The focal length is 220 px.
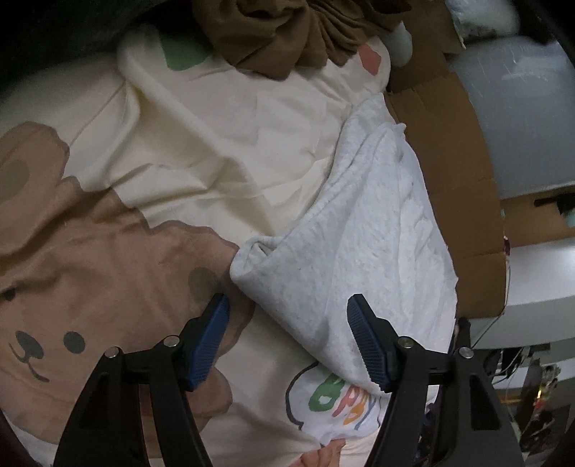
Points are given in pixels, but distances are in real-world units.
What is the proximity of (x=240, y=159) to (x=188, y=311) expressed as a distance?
0.307 feet

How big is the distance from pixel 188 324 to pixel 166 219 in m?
0.05

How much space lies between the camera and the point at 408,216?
0.880 feet

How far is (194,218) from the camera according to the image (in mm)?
106

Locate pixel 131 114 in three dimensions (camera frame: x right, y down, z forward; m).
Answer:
(-0.082, -0.065, 0.079)

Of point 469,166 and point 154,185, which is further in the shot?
point 469,166

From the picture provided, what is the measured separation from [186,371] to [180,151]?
10.2 centimetres

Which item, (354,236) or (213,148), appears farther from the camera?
(354,236)

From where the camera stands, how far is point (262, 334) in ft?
0.40

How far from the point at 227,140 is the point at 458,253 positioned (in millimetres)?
633

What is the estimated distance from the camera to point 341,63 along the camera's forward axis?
0.21 meters

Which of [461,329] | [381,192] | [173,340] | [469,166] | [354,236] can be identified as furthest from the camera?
[461,329]

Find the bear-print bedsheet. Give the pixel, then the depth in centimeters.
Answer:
[107,258], 7.3 centimeters

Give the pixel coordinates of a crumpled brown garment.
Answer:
(288, 36)

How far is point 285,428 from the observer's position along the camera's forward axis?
0.367ft

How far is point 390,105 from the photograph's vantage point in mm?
470

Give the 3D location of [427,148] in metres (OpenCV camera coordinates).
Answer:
(0.361, -0.237, 0.461)

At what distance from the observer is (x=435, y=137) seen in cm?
43.6

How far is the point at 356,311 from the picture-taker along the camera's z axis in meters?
0.10

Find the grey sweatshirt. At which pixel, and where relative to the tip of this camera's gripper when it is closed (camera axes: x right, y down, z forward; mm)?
(359, 230), offset (59, -42, 48)
